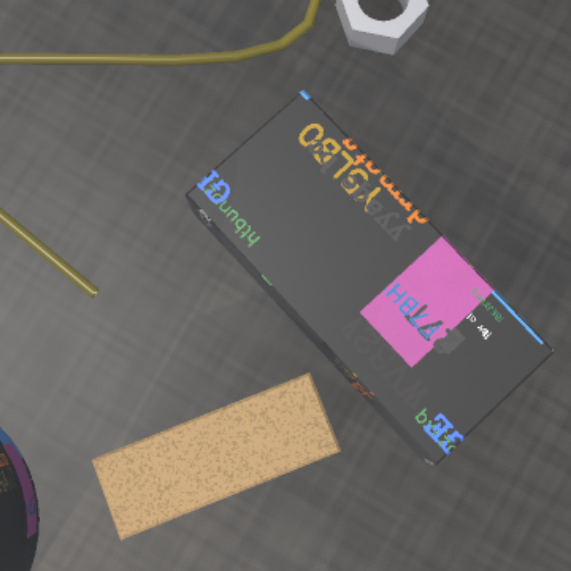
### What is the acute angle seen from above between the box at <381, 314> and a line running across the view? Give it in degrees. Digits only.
47

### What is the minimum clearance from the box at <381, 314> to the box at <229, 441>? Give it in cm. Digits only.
0.8

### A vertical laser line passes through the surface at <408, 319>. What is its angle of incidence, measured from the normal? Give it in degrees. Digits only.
0

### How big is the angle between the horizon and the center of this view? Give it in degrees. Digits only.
82

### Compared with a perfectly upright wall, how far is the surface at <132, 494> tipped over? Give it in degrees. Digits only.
90

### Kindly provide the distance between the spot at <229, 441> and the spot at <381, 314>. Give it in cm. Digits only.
5.6

